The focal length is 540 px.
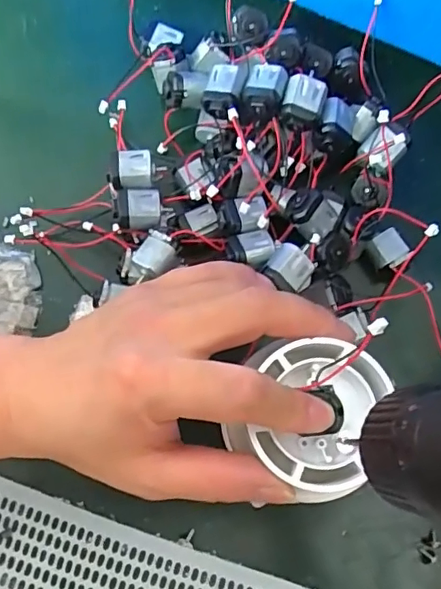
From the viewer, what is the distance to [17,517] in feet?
0.845

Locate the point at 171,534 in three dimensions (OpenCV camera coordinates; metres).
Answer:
(-0.024, 0.116, 0.257)

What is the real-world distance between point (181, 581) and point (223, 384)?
136 millimetres

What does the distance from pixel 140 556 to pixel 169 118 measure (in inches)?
8.80

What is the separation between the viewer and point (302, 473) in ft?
0.614

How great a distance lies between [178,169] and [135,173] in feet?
0.090

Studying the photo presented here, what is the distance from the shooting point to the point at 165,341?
0.629 ft

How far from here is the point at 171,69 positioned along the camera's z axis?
0.292 meters

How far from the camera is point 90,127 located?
1.096 feet

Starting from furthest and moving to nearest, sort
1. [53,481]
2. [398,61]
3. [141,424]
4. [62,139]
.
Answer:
[62,139]
[398,61]
[53,481]
[141,424]

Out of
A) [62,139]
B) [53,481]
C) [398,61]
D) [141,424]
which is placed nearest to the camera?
[141,424]

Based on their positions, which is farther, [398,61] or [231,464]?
[398,61]

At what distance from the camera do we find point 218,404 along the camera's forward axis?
0.175m

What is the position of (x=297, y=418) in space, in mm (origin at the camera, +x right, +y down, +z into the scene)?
(26, 42, 185)

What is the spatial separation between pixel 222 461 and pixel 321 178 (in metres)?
0.170

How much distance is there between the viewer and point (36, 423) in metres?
0.202

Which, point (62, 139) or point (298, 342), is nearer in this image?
point (298, 342)

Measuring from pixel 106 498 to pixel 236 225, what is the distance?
14.9cm

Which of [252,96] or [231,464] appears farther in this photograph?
[252,96]

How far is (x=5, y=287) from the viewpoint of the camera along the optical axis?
28.3cm

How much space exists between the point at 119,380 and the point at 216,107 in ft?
0.506

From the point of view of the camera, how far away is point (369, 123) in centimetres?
28.7

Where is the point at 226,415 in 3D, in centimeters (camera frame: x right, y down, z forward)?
(0.2, 4.0, 17.8)
